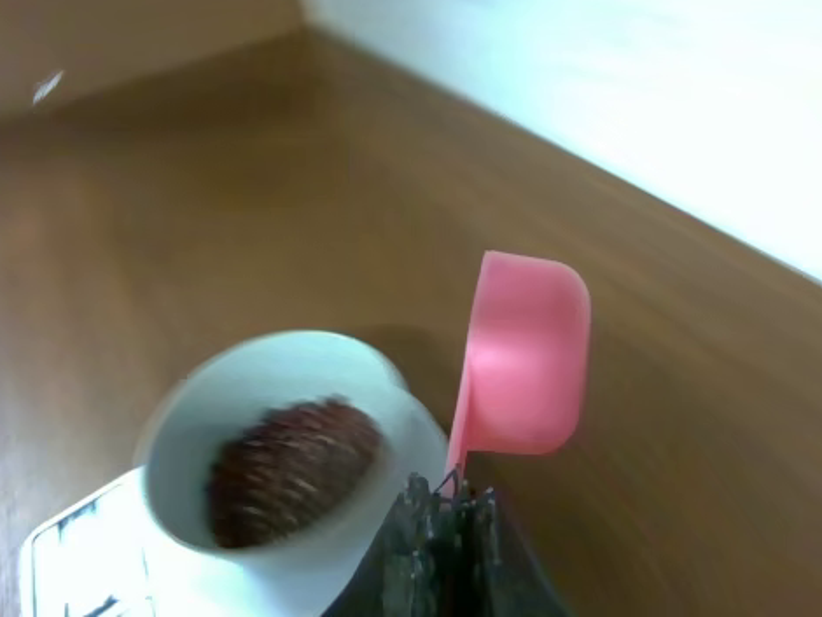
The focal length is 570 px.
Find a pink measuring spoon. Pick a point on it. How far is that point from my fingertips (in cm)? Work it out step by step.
Where the fingertips would meet: at (461, 510), depth ≈ 9.5 cm
Pink measuring spoon: at (520, 404), depth ≈ 11.7 cm
Ahead = object depth - fingertip depth = 11.7 - 9.5 = 2.2 cm
Right of the fingertips ≈ 1.2 cm
Down from the fingertips ≈ -1.4 cm
Distance = √(ahead² + right² + down²) = √(2.2² + 1.2² + (-1.4)²) = 2.9 cm
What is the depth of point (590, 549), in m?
0.29
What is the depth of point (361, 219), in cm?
52.7
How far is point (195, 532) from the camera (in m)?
0.25
